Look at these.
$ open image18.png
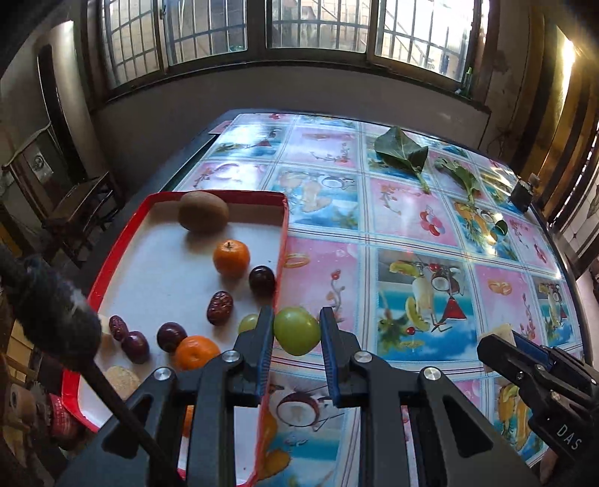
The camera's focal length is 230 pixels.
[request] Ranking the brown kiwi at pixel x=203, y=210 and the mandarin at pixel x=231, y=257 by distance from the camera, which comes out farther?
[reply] The brown kiwi.
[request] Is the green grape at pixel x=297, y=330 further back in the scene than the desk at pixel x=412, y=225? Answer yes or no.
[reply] No.
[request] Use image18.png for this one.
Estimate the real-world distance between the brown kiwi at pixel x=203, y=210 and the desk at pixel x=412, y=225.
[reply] 25.8 cm.
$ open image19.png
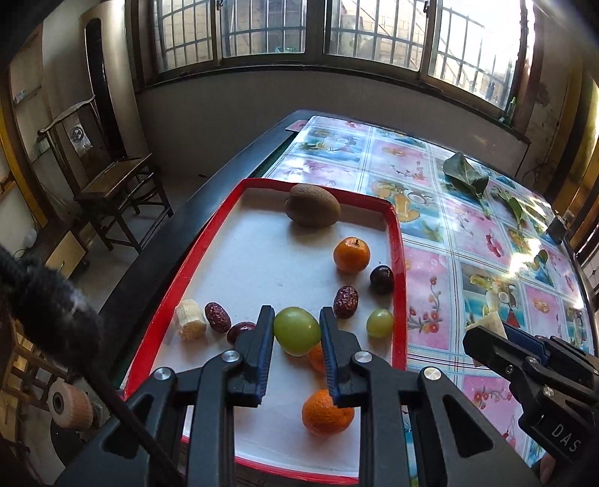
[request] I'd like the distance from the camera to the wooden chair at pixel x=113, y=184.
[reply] 86.2 cm.
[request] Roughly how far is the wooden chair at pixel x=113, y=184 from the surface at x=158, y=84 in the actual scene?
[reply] 87.1 cm.
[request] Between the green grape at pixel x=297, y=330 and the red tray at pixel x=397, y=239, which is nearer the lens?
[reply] The green grape.
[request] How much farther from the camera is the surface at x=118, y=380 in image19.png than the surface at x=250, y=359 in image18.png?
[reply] 6.5 cm.
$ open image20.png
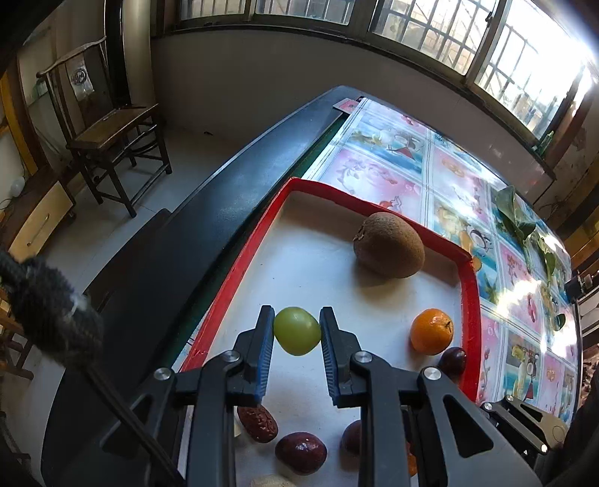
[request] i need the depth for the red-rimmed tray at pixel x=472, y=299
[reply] 16.6 cm.
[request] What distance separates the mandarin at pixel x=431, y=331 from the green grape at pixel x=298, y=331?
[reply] 10.2 cm.
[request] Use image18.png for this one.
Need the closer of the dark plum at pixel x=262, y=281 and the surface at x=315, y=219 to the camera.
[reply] The dark plum at pixel x=262, y=281.
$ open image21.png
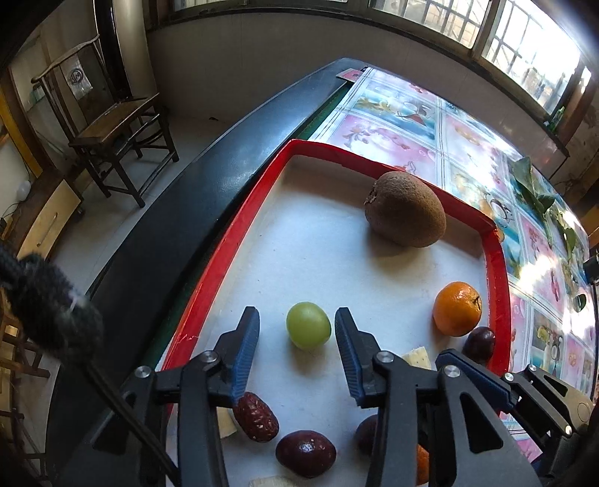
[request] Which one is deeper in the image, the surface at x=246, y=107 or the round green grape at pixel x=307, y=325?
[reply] The surface at x=246, y=107.
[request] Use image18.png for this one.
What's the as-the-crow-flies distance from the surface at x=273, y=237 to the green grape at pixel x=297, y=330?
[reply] 15.9 cm.
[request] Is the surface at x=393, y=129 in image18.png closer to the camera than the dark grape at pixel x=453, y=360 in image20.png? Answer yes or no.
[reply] No.
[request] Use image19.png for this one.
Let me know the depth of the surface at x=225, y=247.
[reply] 24.8 cm.
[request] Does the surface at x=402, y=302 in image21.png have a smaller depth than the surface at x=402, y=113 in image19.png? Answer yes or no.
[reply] Yes.
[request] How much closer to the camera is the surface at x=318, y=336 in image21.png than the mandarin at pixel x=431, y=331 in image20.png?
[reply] 2.7 cm.
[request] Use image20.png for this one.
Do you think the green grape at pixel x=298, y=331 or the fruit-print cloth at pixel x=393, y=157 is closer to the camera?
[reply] The green grape.
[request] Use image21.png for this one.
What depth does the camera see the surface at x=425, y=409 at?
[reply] 6.8 cm.
